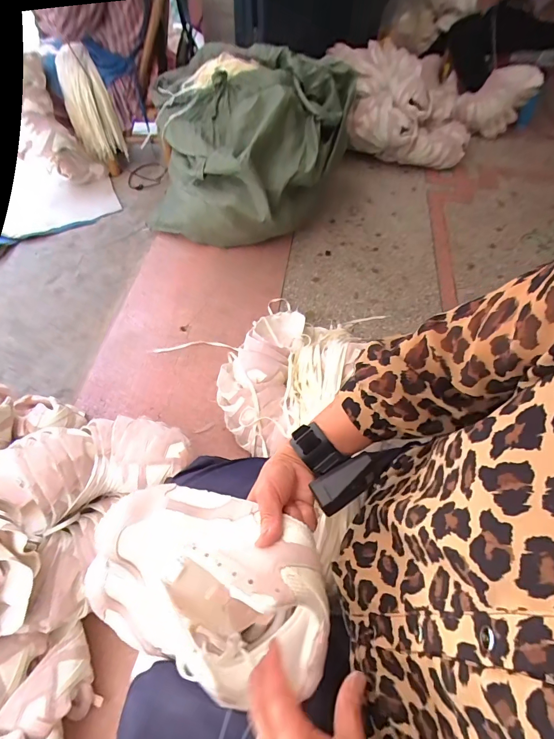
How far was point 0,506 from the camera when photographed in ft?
2.187

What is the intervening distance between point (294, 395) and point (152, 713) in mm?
617

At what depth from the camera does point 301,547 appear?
0.323 m

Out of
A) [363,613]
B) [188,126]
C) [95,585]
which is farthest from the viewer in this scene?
[188,126]

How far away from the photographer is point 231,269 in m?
1.258

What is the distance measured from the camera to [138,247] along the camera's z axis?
1384 millimetres

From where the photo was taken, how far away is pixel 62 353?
1.095 m

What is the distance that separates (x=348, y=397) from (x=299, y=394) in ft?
1.705

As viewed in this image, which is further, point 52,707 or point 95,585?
point 52,707

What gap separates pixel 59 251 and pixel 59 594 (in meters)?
1.197

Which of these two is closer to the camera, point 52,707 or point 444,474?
point 444,474

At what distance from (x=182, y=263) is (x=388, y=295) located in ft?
2.424

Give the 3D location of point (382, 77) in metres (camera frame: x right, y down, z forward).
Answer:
(0.439, -1.213, 1.500)

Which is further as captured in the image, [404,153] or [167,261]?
[404,153]

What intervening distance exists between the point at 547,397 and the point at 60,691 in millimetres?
829

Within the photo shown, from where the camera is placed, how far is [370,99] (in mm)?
1608

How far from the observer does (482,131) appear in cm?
188.2

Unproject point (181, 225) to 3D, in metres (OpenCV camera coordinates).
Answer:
(-0.336, -0.504, 1.266)

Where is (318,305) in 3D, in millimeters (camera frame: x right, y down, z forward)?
(141, -217, 1231)

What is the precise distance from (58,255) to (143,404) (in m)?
0.776

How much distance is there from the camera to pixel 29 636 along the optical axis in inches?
25.50

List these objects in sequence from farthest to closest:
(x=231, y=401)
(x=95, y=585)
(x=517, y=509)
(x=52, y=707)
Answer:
(x=231, y=401)
(x=52, y=707)
(x=95, y=585)
(x=517, y=509)

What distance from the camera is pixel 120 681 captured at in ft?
2.244
